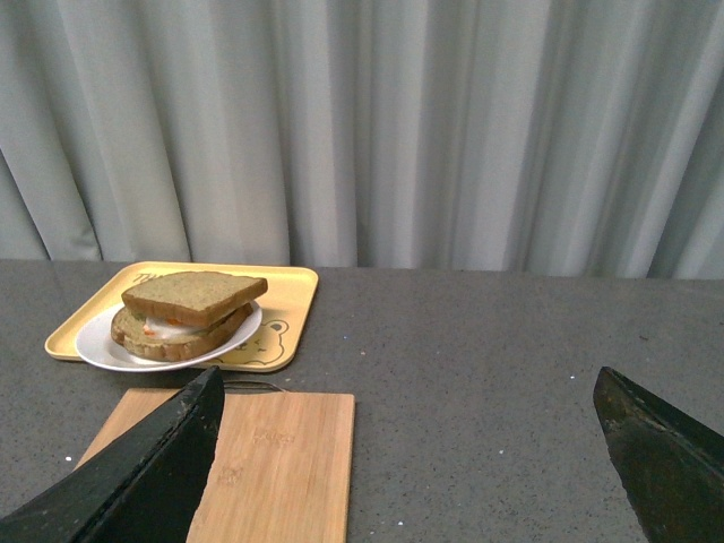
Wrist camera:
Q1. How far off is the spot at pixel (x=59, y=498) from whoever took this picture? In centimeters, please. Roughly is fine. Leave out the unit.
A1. 6

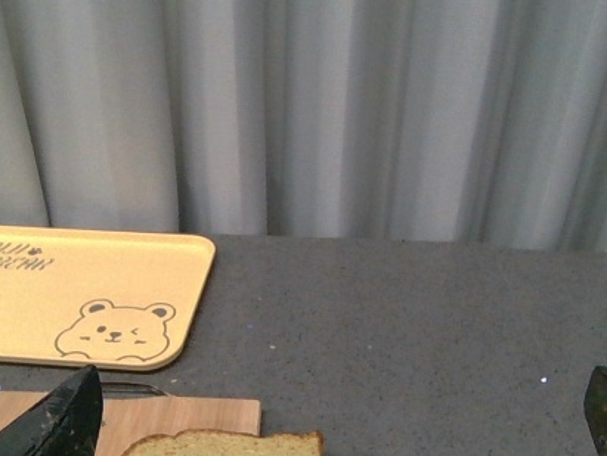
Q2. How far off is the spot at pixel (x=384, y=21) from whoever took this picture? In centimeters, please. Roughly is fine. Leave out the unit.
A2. 65

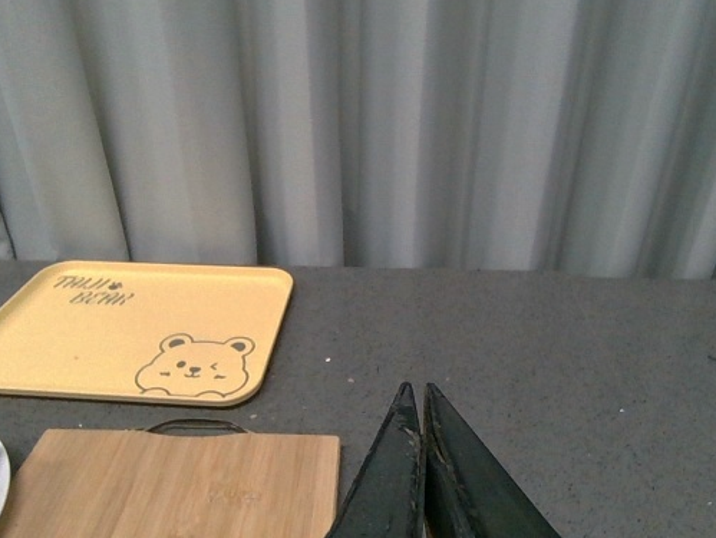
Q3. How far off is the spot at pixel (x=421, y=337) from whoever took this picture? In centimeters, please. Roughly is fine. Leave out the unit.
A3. 59

